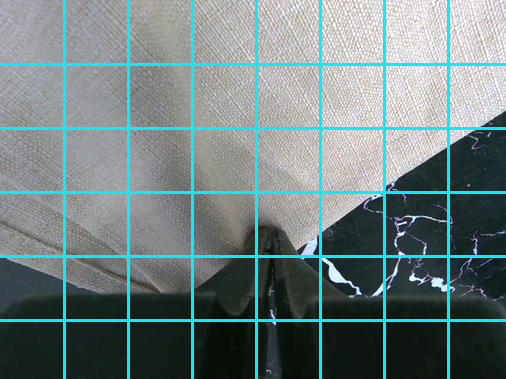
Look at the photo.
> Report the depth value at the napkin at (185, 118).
10.3 cm.
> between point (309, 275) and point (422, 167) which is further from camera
Point (422, 167).
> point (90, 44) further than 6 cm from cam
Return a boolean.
True
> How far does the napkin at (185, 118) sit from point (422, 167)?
10.7 cm.
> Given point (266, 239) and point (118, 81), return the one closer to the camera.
Point (118, 81).
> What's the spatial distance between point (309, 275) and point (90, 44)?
8.0 cm.
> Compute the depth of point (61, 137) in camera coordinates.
9.9 cm.
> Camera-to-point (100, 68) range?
8.9 cm.
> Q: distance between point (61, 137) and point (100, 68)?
2.4 cm.
